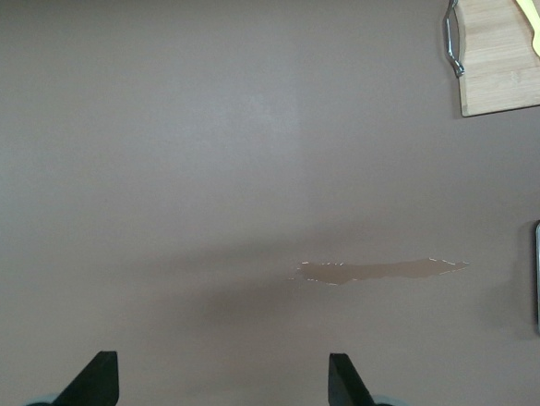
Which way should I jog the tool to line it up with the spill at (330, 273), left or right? Right.
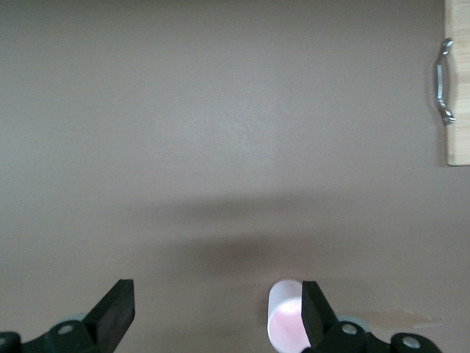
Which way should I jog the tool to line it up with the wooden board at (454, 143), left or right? Right.
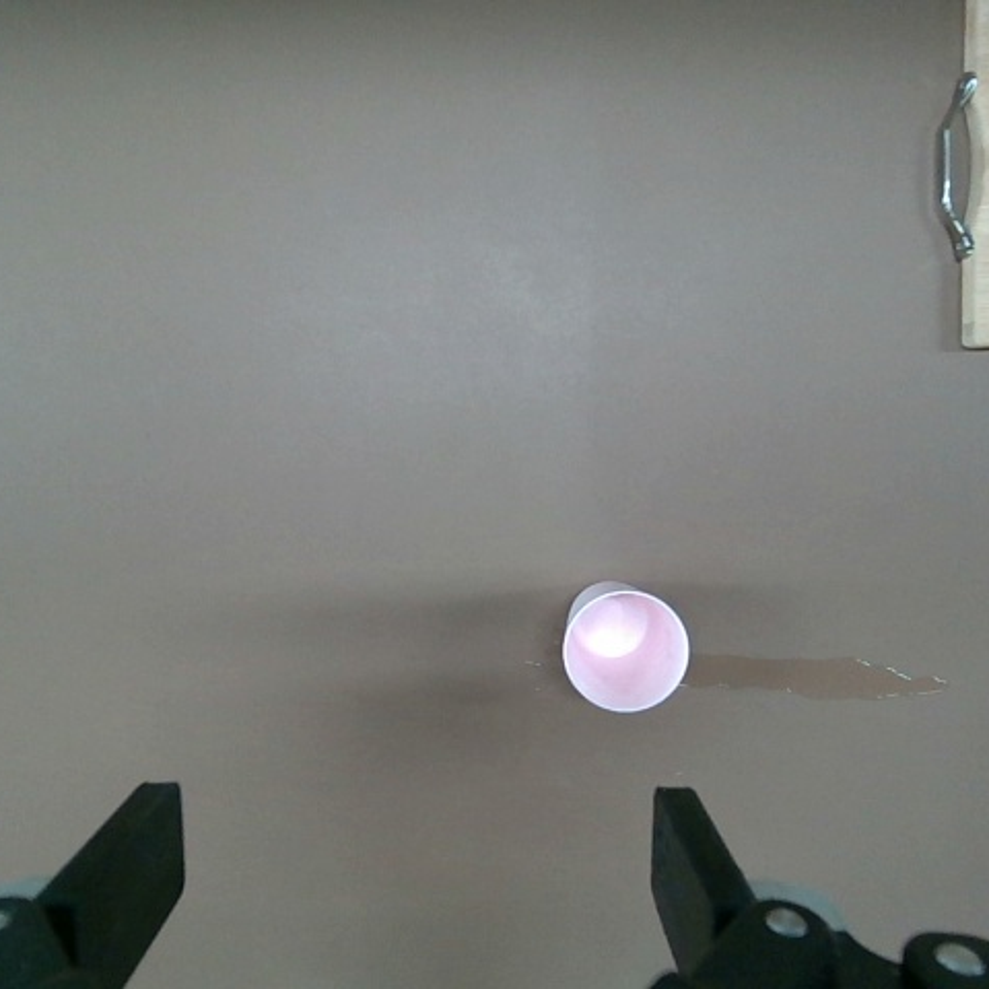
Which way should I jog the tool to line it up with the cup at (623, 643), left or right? Right.
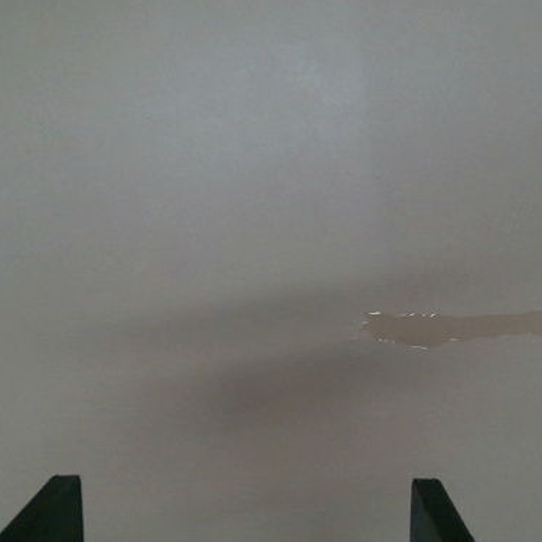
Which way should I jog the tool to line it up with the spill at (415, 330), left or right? Right.
